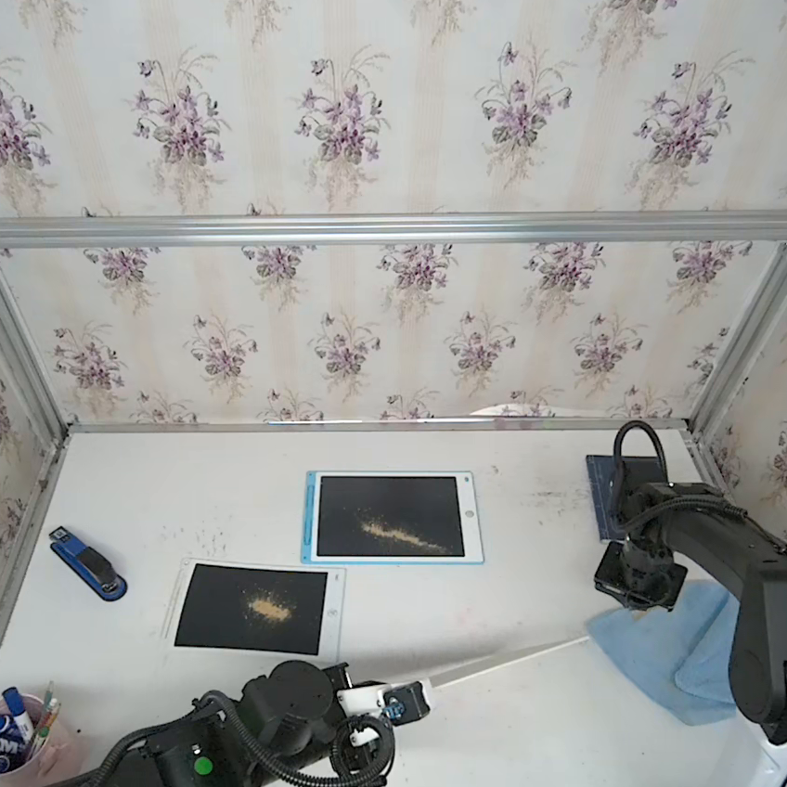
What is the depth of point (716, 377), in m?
1.200
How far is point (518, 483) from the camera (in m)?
1.156
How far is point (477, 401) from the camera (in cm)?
126.1
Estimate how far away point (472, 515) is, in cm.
110.5
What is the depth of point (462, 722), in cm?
90.4
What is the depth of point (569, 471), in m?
1.179
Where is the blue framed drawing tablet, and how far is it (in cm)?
(396, 517), 110.6 cm
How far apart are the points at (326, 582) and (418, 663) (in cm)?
18.4
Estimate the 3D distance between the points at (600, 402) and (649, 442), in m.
0.374
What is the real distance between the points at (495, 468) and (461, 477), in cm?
6.9
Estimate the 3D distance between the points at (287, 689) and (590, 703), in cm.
52.7
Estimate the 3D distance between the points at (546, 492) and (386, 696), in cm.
63.4
